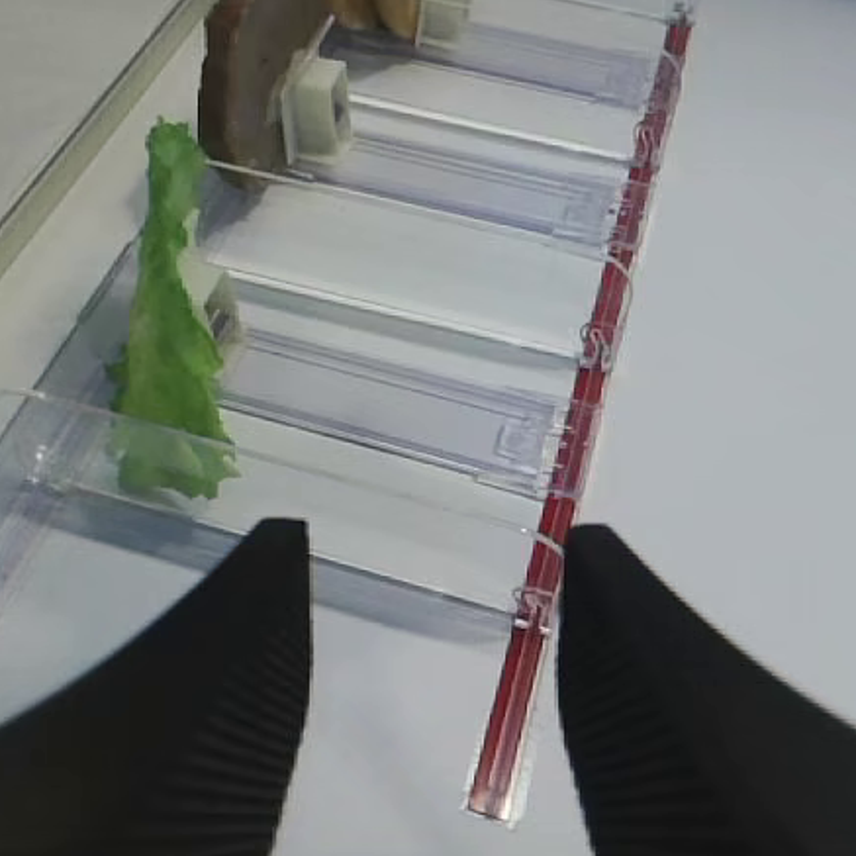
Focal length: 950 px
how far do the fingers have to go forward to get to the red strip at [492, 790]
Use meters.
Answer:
0.101 meters
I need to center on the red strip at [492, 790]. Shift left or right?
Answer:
right
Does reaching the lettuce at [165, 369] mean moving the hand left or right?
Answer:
left
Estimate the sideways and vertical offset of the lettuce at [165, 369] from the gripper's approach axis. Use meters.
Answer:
left: 0.080 meters and down: 0.032 meters
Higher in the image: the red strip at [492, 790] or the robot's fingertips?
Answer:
the robot's fingertips
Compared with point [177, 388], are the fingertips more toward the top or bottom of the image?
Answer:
bottom
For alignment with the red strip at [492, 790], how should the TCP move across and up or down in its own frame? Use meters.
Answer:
right: 0.013 meters and down: 0.138 meters
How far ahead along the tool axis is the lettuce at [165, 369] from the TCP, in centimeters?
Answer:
15.1 centimeters
